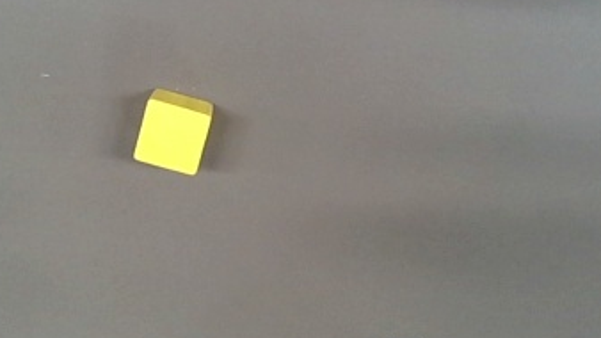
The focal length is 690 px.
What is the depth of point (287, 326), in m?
0.60
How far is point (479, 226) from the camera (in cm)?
58.5
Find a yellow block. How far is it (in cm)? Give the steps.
Pixel: (176, 121)
Edges: (164, 168), (184, 94)
Size in pixels = √((184 − 164)² + (168 − 94)²) = 77 px
Actual size ≈ 5.9 cm
Depth = focal length × actual size ÷ size in pixels = 690 × 5.9 ÷ 77 = 52.9 cm
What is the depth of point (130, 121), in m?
0.57
